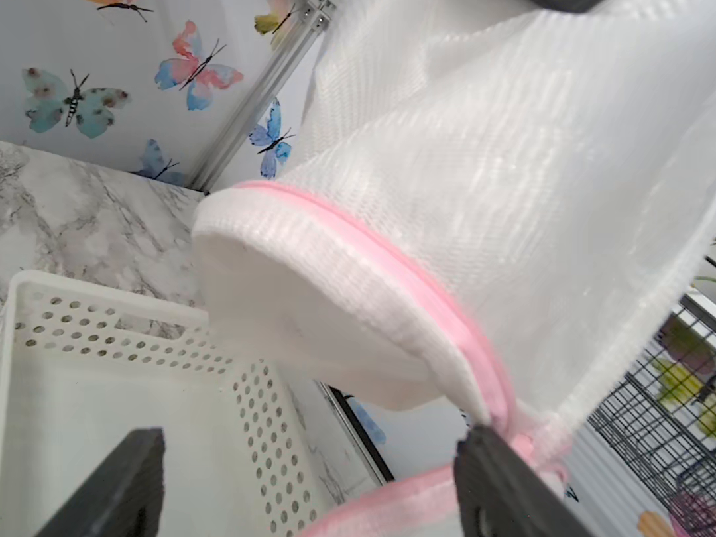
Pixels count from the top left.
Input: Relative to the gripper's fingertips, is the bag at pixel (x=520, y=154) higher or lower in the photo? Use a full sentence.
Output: In the photo, the bag at pixel (x=520, y=154) appears higher than the gripper's fingertips.
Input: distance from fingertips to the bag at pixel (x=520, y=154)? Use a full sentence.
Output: Right now, the bag at pixel (x=520, y=154) is 7.6 cm from the gripper tips.
